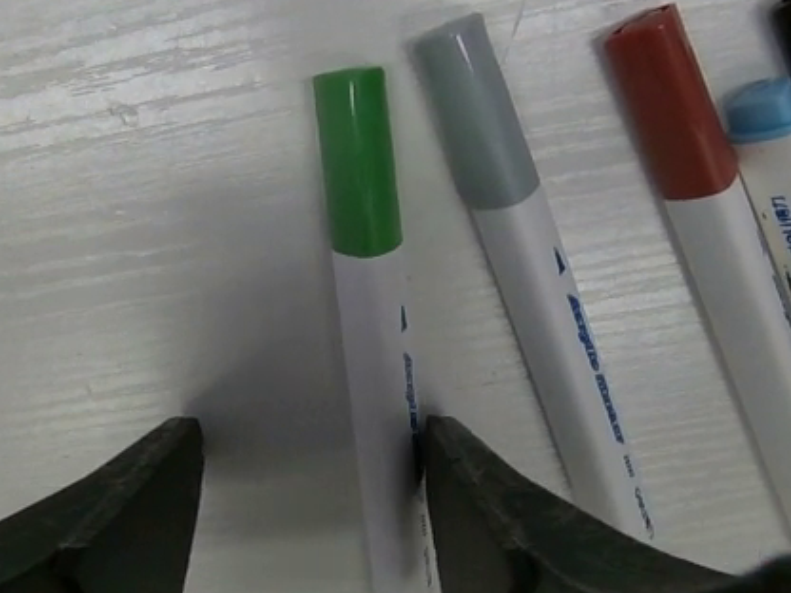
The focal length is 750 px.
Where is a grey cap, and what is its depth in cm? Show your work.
Pixel: (483, 145)
Edge pixels: (444, 25), (505, 207)
Size in the image = sqrt((505 - 444)^2 + (207 - 25)^2) = 192 px
Physical size ≈ 3.1 cm
Distance from the camera = focal length * physical size / size in the image = 750 * 3.1 / 192 = 12.1 cm
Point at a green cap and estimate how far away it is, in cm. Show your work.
Pixel: (348, 97)
Edge pixels: (347, 68), (368, 255)
Size in the image = sqrt((368 - 347)^2 + (255 - 68)^2) = 188 px
Physical size ≈ 3.1 cm
Distance from the camera = focal length * physical size / size in the image = 750 * 3.1 / 188 = 12.4 cm
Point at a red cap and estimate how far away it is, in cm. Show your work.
Pixel: (691, 156)
Edge pixels: (635, 18), (706, 197)
Size in the image = sqrt((706 - 635)^2 + (197 - 18)^2) = 193 px
Physical size ≈ 3.2 cm
Distance from the camera = focal length * physical size / size in the image = 750 * 3.2 / 193 = 12.4 cm
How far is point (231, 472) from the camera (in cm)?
15.5
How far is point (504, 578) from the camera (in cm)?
8.0
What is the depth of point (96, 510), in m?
0.10
